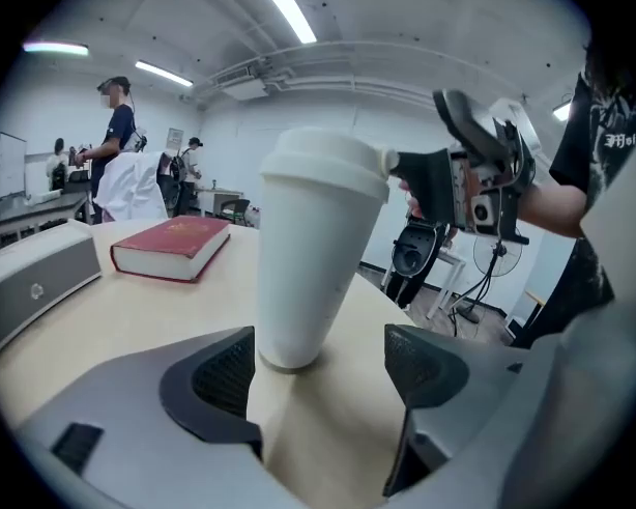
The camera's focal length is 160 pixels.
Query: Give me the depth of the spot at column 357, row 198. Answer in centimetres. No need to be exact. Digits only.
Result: 8
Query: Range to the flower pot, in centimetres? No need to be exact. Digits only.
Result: Flower pot not visible.
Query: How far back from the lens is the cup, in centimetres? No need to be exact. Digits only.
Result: 10
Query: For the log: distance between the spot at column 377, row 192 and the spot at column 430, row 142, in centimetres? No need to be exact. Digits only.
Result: 317
